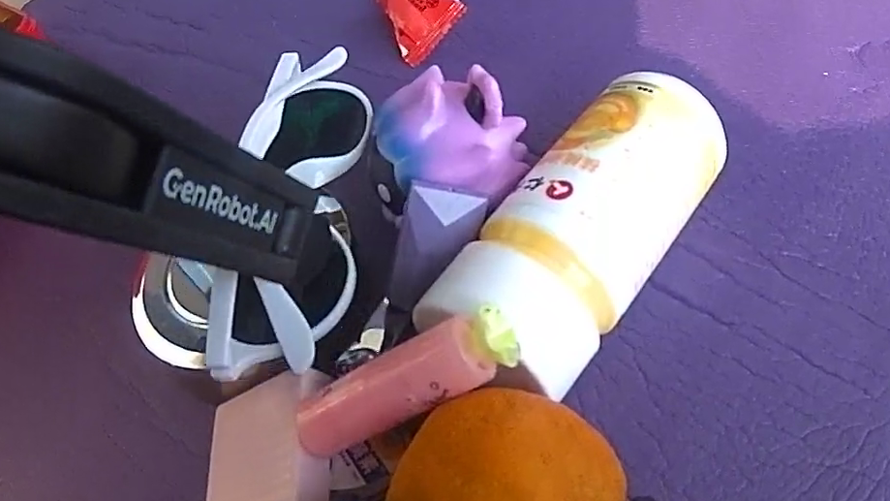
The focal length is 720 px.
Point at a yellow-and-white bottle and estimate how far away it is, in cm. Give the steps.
Location: (567, 253)
Edge pixels: (521, 182), (649, 275)
Size in the image = √((649 - 521)² + (275 - 182)²) = 158 px
Physical size ≈ 4.3 cm
Depth = focal length · physical size / size in the image = 720 · 4.3 / 158 = 19.6 cm
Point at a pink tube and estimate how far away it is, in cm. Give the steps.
Location: (438, 366)
Edge pixels: (375, 358), (406, 420)
Size in the image = √((406 - 375)² + (420 - 358)²) = 69 px
Physical size ≈ 1.6 cm
Depth = focal length · physical size / size in the image = 720 · 1.6 / 69 = 16.7 cm
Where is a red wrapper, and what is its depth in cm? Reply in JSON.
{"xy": [421, 16], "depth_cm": 28.3}
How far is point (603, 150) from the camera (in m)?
0.19
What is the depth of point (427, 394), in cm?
16.6
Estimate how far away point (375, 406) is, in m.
0.17
